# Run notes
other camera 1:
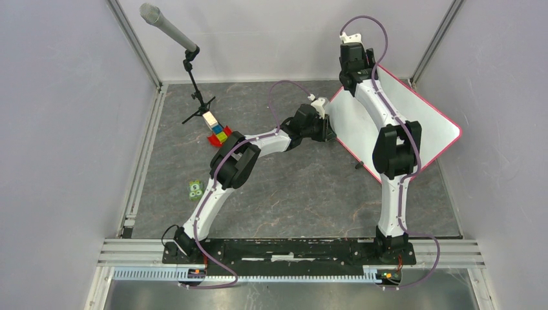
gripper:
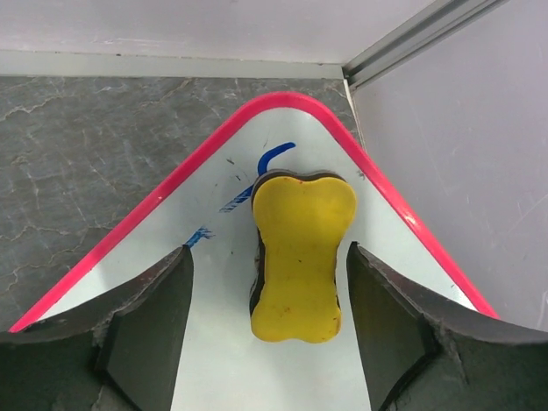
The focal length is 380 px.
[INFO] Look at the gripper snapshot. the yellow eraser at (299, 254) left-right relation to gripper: right
